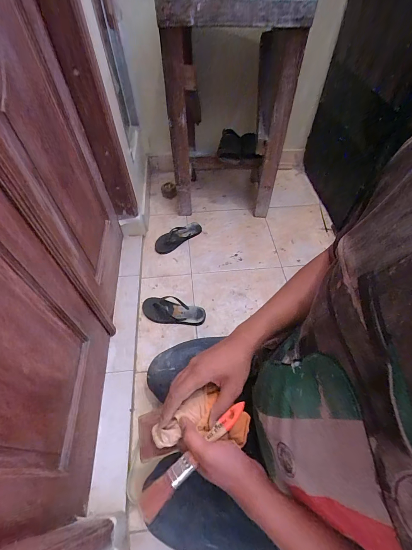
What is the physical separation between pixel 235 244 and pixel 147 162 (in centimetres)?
74.5

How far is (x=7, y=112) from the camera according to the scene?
1.709 ft

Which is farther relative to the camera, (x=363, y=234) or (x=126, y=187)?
(x=126, y=187)

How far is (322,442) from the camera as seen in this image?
0.29 meters

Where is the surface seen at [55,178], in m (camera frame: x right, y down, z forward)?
(-0.410, -0.262, 0.739)

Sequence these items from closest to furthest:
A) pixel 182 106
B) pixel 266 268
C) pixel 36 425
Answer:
pixel 36 425, pixel 182 106, pixel 266 268

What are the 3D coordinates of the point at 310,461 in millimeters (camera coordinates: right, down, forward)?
(117, 209, 303)

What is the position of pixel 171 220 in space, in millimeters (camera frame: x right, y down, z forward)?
(-178, -277, 1383)

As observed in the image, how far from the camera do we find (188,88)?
3.220 feet

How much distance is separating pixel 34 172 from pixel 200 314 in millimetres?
682

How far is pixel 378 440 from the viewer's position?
21.8cm

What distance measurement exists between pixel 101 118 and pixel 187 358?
0.79 metres

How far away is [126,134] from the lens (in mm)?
1319

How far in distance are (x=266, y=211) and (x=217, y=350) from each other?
1082mm

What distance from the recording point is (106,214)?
1.07 meters

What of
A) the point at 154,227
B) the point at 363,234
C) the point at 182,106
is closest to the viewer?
the point at 363,234

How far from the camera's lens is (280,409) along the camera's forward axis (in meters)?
0.36

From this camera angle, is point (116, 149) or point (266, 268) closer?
point (116, 149)

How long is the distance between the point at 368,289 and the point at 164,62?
38.02 inches

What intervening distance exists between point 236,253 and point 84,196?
26.03 inches

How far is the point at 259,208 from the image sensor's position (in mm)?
1288

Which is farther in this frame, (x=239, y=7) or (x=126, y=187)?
(x=126, y=187)

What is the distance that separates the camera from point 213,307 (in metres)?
1.06
